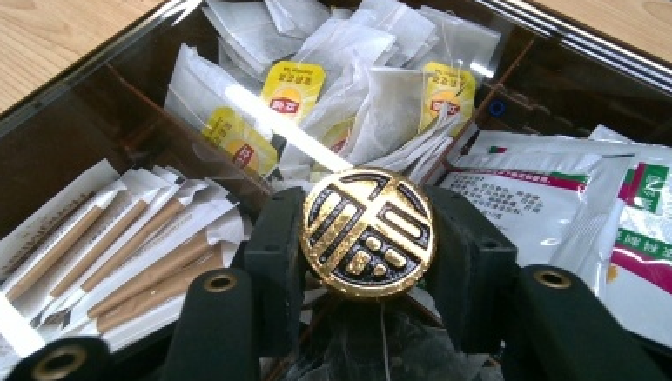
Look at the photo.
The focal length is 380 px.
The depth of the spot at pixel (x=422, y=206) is 88 mm.
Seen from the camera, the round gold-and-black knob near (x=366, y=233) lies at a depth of 85 mm.
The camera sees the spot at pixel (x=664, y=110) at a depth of 148 mm.
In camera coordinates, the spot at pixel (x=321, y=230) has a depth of 86 mm.
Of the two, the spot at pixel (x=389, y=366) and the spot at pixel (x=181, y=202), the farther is the spot at pixel (x=181, y=202).
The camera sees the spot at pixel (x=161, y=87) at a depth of 162 mm.
